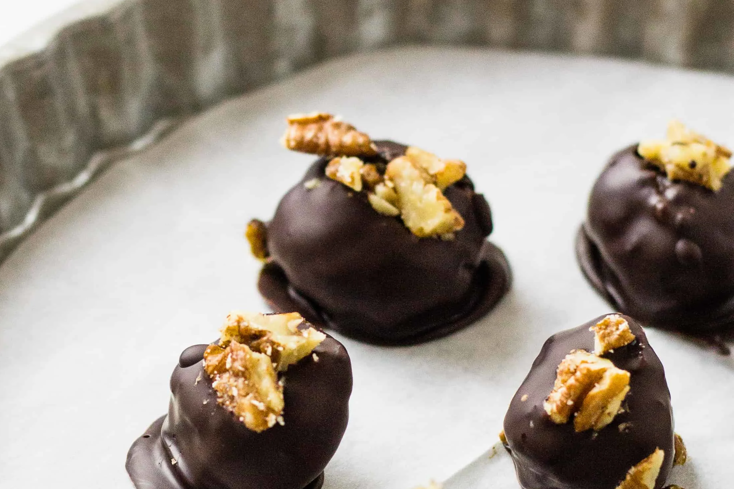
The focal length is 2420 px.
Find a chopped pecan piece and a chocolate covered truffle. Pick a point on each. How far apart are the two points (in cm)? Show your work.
Chopped pecan piece: pixel (257, 363), depth ≈ 33.6 cm
Chocolate covered truffle: pixel (379, 239), depth ≈ 36.5 cm
Gap across the image ≈ 2.6 cm
Depth gap = 36.5 − 33.6 = 2.9 cm
Straight-line distance = √(gap across the image² + depth gap²) = √(2.6² + 2.9²) = 3.9 cm
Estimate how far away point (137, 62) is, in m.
0.413
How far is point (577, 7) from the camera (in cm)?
43.0
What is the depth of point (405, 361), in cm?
37.1
